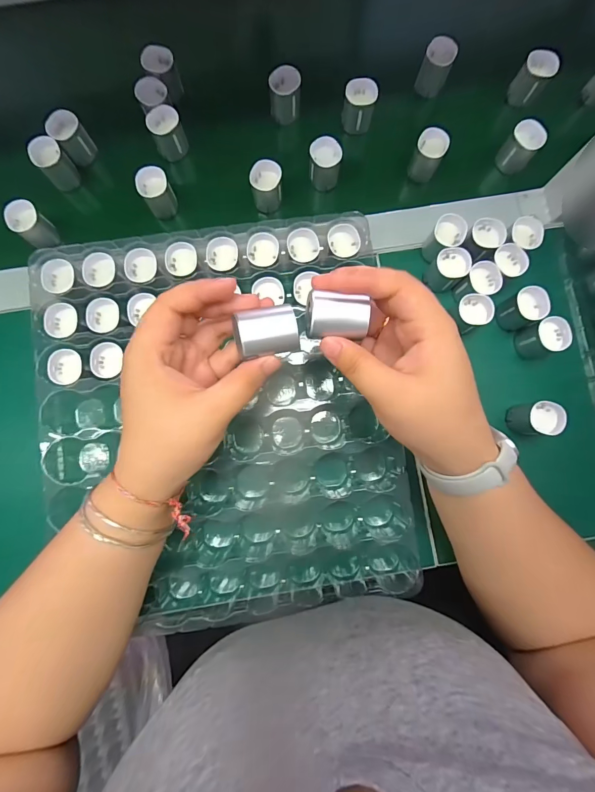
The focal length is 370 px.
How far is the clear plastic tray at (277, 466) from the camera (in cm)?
32.8
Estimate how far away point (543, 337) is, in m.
0.32
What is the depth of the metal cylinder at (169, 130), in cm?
36.2
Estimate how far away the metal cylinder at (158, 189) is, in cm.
35.6
